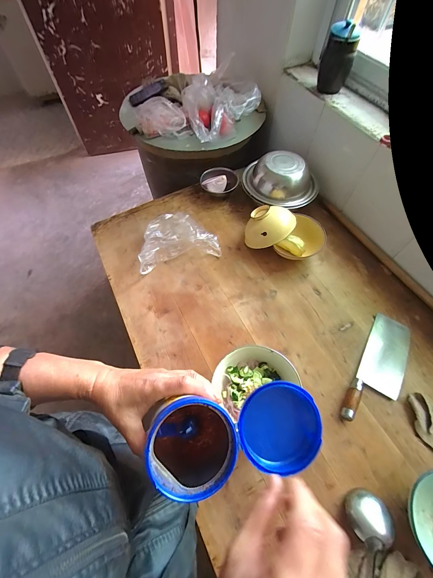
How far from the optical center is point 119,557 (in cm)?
19.8

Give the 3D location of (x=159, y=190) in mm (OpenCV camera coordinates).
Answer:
(-289, -498, 1296)

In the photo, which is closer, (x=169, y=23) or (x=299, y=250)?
(x=299, y=250)

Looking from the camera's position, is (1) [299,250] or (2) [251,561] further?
(1) [299,250]

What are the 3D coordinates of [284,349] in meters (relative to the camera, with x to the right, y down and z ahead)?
(0.195, 0.175, 0.735)

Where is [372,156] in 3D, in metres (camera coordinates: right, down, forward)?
(0.502, -0.424, 0.819)

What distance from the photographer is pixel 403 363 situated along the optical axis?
70.3 cm

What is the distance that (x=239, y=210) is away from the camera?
3.290 ft

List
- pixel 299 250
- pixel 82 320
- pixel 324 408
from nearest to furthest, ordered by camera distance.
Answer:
pixel 324 408 < pixel 299 250 < pixel 82 320

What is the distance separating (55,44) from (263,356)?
2.604 m

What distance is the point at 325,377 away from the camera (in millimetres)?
689

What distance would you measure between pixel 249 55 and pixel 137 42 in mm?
1477

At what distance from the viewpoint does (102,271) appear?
1764mm

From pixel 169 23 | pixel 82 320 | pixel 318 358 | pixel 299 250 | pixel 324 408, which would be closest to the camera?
pixel 324 408

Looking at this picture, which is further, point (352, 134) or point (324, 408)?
point (352, 134)

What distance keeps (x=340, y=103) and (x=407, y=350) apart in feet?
2.726

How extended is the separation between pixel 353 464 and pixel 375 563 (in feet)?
0.516

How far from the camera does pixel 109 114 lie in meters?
2.181

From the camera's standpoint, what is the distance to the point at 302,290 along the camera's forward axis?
0.821 meters

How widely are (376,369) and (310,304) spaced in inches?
9.55

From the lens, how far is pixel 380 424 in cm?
62.4

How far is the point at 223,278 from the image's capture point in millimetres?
848

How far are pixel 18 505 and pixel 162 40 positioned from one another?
267.4cm
